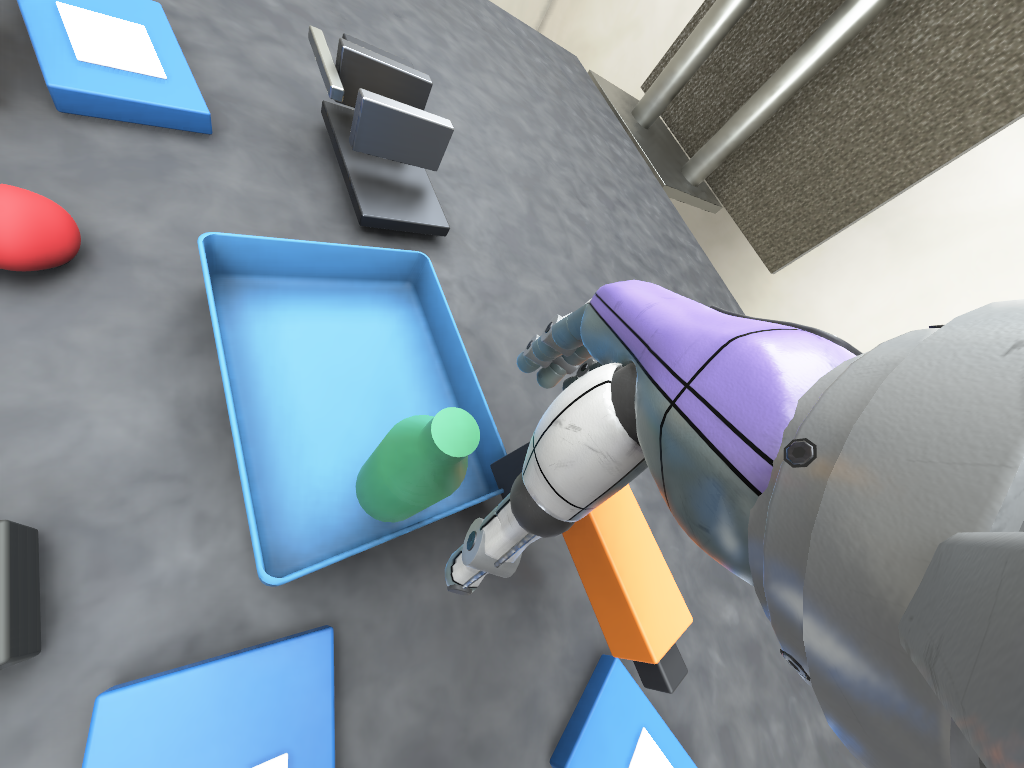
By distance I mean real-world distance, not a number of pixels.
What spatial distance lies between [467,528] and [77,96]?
0.423 meters

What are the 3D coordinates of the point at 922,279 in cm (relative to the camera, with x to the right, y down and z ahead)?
(133.1, -33.9, 117.1)

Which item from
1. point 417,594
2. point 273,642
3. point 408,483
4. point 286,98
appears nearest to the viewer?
point 408,483

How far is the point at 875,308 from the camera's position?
1.262m

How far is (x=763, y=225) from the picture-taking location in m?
1.161

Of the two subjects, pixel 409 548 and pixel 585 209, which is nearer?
pixel 409 548

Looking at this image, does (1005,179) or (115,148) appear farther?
(1005,179)

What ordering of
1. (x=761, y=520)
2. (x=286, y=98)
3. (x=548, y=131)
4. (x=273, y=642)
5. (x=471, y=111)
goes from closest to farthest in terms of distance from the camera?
(x=761, y=520) → (x=273, y=642) → (x=286, y=98) → (x=471, y=111) → (x=548, y=131)

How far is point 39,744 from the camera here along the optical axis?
5.88 inches

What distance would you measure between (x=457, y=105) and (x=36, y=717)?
732 mm

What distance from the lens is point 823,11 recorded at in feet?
3.247

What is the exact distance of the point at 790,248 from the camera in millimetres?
1116

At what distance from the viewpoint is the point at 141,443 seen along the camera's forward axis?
0.677 feet

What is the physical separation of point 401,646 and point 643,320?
0.815ft

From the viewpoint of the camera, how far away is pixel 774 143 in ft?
3.644

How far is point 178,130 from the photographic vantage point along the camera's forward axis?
305 millimetres

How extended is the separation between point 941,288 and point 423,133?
1.649 metres

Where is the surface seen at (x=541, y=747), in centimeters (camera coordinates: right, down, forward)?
(2.0, 24.4, 24.3)

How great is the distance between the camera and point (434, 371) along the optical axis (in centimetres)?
32.4

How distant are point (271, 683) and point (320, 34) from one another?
0.514 metres

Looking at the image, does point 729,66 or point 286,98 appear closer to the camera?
point 286,98

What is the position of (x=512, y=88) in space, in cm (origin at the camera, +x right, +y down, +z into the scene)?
(0.1, -59.4, 72.6)

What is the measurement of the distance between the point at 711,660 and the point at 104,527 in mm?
476
